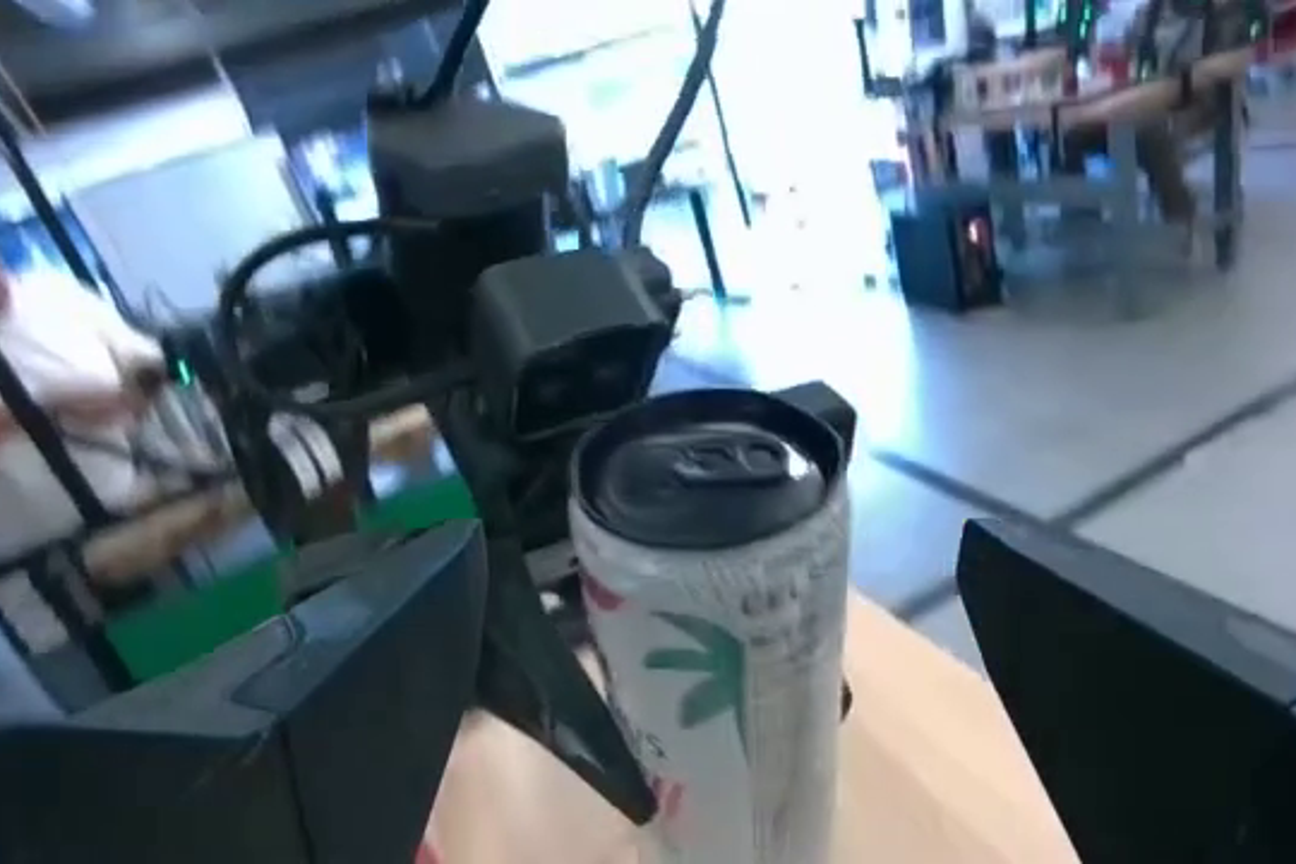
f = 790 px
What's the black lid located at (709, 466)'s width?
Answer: 54 mm
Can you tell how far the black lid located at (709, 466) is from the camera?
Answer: 157 mm
